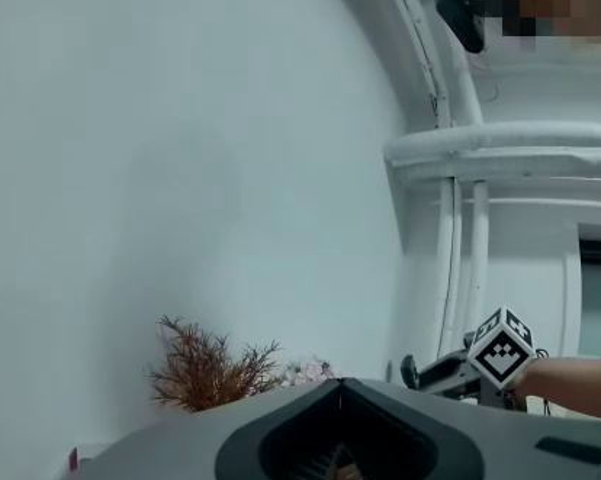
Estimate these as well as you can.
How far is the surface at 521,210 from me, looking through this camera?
95.5 centimeters.
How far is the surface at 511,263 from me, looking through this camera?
91.4 centimeters.
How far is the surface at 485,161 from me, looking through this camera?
92.0 centimeters.
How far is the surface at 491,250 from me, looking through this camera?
101.6 centimeters.
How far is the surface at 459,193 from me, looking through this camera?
109.0 centimeters.
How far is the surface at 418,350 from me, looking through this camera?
112.0 centimeters.
